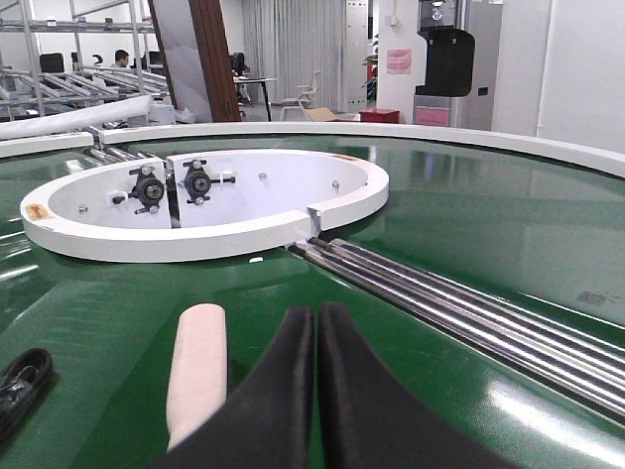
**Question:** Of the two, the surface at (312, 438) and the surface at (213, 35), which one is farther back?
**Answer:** The surface at (213, 35)

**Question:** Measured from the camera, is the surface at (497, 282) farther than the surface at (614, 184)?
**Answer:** No

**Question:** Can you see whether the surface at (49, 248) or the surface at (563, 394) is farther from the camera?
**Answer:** The surface at (49, 248)

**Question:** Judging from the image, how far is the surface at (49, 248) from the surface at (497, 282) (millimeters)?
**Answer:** 583 mm

